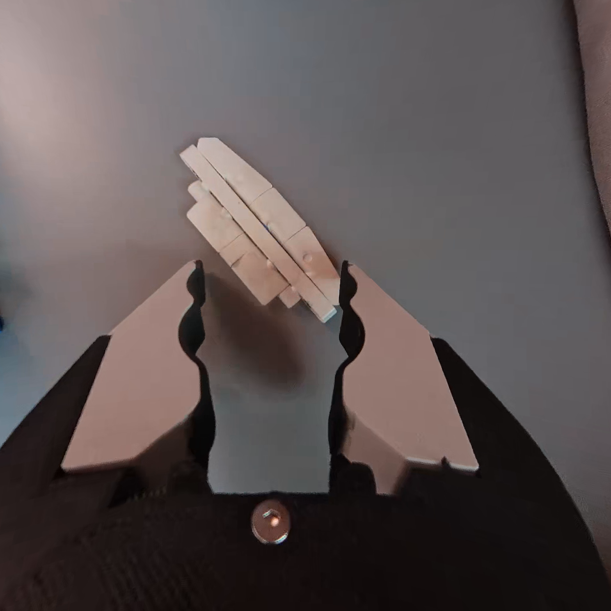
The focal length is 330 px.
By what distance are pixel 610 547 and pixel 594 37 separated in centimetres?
23.8

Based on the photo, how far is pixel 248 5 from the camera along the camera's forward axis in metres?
0.159

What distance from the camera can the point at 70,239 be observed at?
143mm

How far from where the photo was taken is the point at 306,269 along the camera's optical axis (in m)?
0.155

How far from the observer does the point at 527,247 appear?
17.4 cm

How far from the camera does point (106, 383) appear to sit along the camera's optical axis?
7.3 centimetres

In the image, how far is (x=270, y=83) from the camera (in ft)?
0.523

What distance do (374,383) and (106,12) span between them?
0.211 meters

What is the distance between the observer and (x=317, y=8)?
16.4 cm

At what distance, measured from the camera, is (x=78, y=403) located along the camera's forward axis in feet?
0.225

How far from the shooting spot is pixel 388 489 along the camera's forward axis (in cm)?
7.0

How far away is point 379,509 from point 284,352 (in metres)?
0.105

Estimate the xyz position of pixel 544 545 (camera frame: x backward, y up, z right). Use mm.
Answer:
(-56, -37, 36)

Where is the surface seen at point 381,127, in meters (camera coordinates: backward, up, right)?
(-0.166, 0.089, 0.036)

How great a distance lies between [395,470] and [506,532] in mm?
18

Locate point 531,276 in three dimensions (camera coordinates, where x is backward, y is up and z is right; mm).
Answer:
(-174, 15, 109)

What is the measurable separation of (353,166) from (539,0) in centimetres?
13.3

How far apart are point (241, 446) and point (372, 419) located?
0.099 meters
